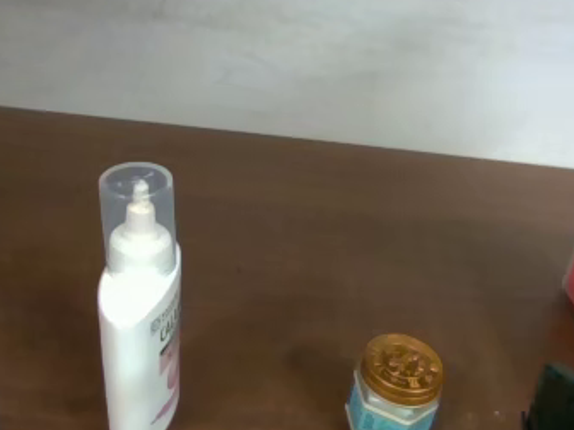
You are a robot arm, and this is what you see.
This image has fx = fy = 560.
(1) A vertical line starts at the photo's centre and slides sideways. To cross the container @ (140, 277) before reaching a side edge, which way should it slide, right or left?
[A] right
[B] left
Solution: B
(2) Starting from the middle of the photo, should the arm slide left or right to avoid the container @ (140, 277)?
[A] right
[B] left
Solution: A
